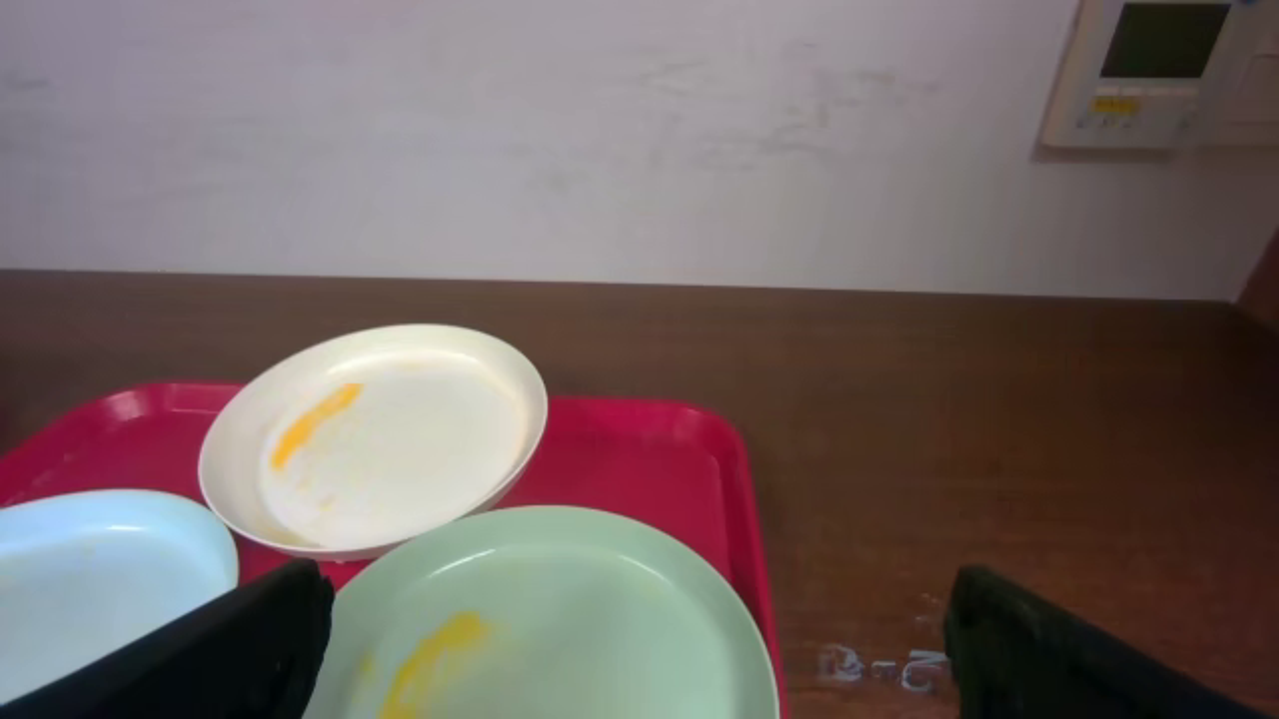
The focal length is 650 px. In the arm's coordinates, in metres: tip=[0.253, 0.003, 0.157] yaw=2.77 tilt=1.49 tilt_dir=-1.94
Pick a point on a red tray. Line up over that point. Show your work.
Red tray: pixel (636, 458)
Going straight down, the gripper lands: below the picture
Error right in the picture ≈ 0.001 m
Error up in the picture ≈ 0.247 m
Picture right, in the arm's axes = (cos(yaw), sin(yaw)) = (cos(2.77), sin(2.77)) = (-0.932, 0.363)
Picture up, in the arm's axes = (-sin(yaw), cos(yaw)) = (-0.363, -0.932)
Move = error right * picture right + error up * picture up = 0.001 * (-0.932, 0.363) + 0.247 * (-0.363, -0.932) = (-0.091, -0.230) m
New position = tip + move = (0.253, 0.003) + (-0.091, -0.230) = (0.162, -0.227) m
Length of the move = sqrt((-0.091)^2 + (-0.230)^2) = 0.247 m
Lined up before the move (within 0.02 m)? 0.247 >= 0.02, so no
